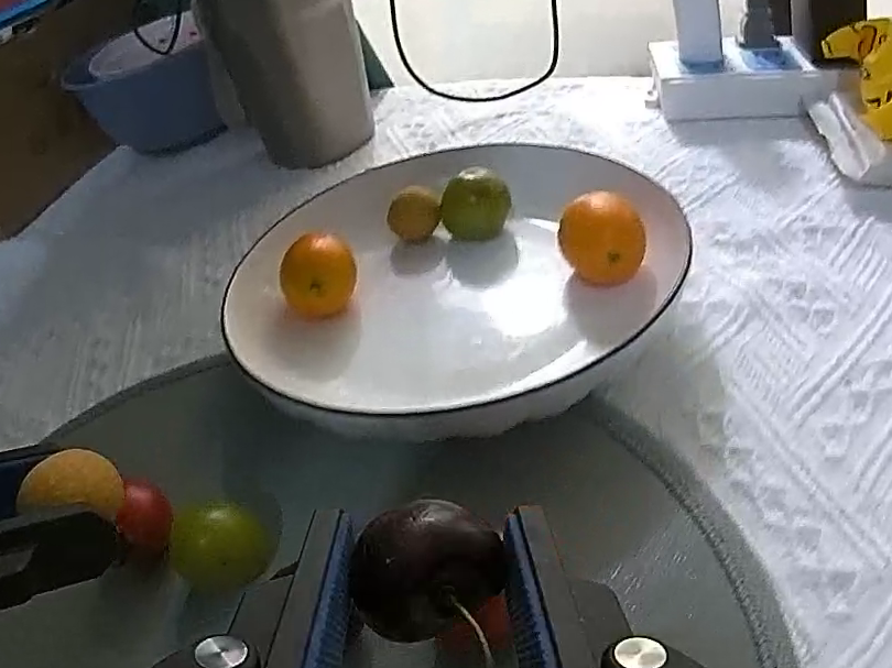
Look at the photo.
The green fruit at (475, 201) has a width of 3.0 centimetres.
Looking through the camera, the white plate at (449, 340) is about 25.0 centimetres away.
The green fruit at (475, 201) lies at a distance from the white plate at (449, 340) of about 6.7 centimetres.
